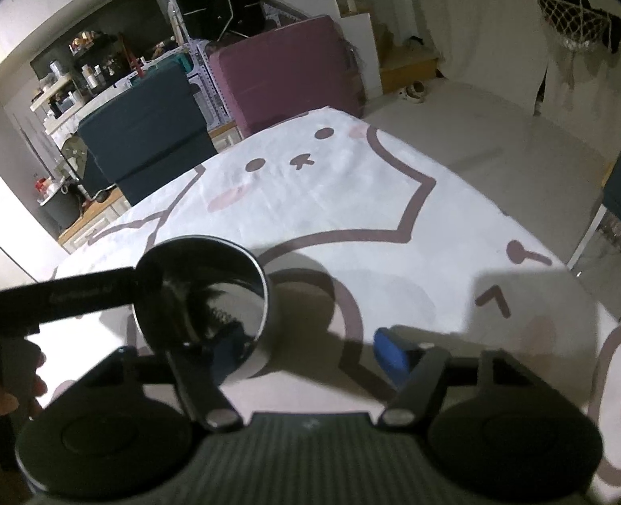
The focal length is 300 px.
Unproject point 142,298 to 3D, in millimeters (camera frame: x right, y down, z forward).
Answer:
(-105, 27, 162)

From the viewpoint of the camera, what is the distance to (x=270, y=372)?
0.565 ft

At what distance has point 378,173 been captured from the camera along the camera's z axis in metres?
0.260

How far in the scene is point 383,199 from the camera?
0.782ft

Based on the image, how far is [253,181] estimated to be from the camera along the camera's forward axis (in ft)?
0.992

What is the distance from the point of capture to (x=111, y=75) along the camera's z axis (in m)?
1.212

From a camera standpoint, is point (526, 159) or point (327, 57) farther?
point (327, 57)

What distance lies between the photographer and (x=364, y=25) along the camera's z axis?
1.553 m

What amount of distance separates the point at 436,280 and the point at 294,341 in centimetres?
9.9

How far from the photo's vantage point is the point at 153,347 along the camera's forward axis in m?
0.148

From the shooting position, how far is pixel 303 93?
5.118 feet

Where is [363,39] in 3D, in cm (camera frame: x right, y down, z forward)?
(36.3, -146.1, 163.5)

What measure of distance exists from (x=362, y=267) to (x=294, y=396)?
0.097 m

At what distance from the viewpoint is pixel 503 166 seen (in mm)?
1256

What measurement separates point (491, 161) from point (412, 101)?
0.836 m

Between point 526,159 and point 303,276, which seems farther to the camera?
point 526,159

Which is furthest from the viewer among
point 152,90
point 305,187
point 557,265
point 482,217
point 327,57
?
point 327,57

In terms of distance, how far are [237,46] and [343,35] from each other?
77.3 cm

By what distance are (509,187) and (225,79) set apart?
1.504 meters

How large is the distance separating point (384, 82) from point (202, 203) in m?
2.163

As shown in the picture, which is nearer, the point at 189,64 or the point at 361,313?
the point at 361,313

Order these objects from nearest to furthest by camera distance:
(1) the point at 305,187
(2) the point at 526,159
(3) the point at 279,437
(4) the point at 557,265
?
(3) the point at 279,437, (4) the point at 557,265, (1) the point at 305,187, (2) the point at 526,159

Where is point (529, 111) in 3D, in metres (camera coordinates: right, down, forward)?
(1.515, -1.000, 1.480)
